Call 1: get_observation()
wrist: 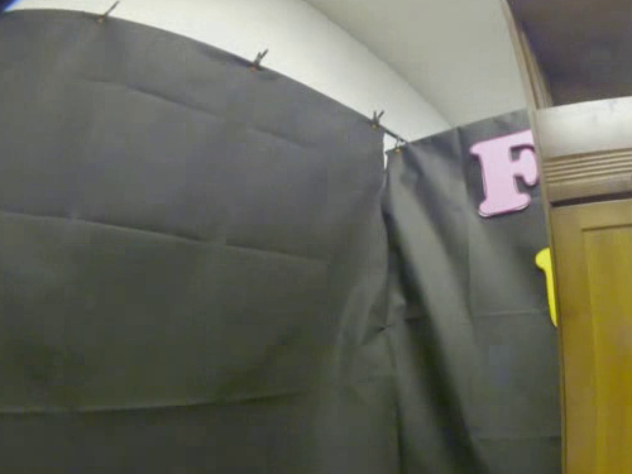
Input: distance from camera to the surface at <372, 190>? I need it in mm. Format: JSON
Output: {"value_mm": 1475}
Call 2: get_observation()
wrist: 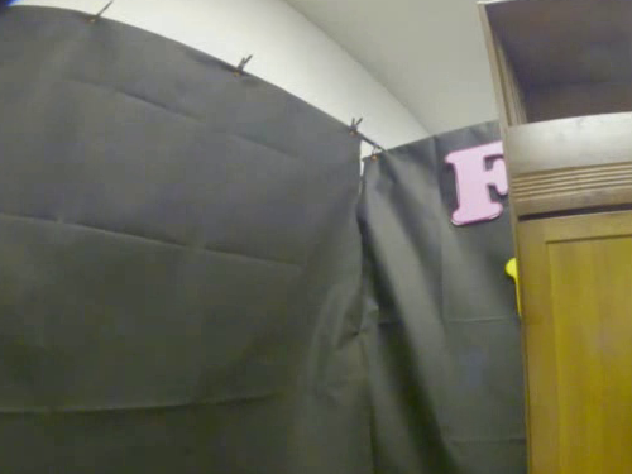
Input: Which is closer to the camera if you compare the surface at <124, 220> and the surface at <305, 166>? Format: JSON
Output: {"value": "surface at <124, 220>"}
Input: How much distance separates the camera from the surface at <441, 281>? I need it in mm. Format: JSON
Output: {"value_mm": 1194}
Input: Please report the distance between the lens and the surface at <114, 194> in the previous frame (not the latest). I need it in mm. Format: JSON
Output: {"value_mm": 884}
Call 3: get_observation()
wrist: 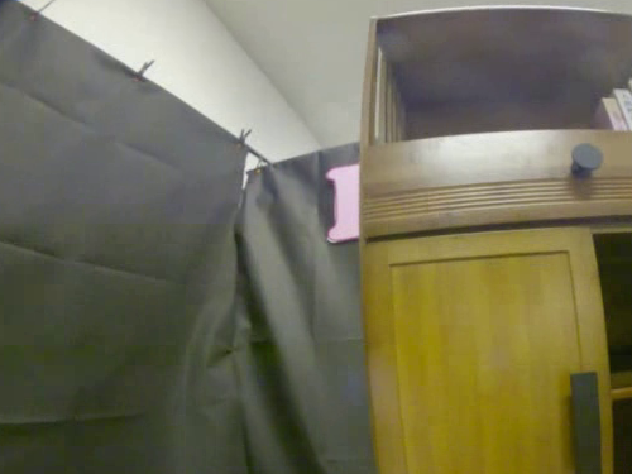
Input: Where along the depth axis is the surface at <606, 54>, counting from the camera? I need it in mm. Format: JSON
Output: {"value_mm": 697}
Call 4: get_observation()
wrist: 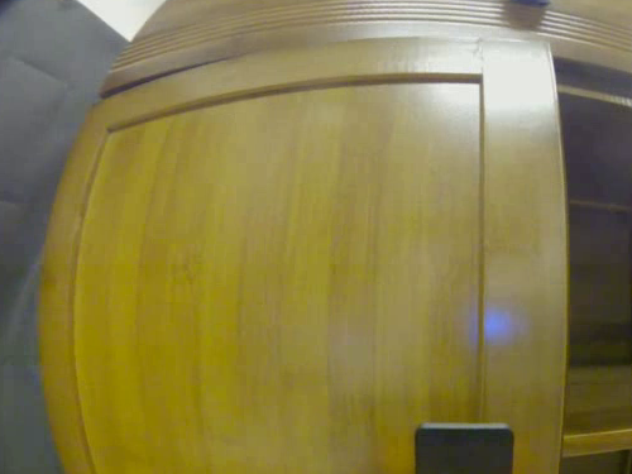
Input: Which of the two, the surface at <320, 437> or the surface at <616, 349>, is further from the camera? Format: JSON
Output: {"value": "surface at <616, 349>"}
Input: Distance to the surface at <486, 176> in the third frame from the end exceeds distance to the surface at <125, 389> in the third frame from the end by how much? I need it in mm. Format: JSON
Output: {"value_mm": 464}
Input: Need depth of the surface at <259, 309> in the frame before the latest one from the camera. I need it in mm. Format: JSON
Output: {"value_mm": 1281}
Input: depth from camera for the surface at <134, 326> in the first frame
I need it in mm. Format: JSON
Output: {"value_mm": 834}
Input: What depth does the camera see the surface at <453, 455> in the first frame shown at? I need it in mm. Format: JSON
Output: {"value_mm": 1027}
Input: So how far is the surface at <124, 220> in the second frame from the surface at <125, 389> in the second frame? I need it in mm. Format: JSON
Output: {"value_mm": 424}
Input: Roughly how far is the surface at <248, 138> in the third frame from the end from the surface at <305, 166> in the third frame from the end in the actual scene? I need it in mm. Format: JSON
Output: {"value_mm": 239}
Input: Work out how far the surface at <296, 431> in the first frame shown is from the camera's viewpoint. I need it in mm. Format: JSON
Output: {"value_mm": 971}
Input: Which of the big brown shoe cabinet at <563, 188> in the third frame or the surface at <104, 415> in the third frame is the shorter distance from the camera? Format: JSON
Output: {"value": "big brown shoe cabinet at <563, 188> in the third frame"}
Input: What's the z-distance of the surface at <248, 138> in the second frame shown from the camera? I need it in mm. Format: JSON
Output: {"value_mm": 1224}
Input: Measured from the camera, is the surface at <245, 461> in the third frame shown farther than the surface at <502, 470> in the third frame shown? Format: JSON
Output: {"value": true}
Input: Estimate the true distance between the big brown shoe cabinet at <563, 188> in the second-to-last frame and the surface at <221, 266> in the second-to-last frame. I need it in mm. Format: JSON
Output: {"value_mm": 1092}
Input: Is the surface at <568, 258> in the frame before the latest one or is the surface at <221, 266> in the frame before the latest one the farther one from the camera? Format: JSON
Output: {"value": "surface at <221, 266> in the frame before the latest one"}
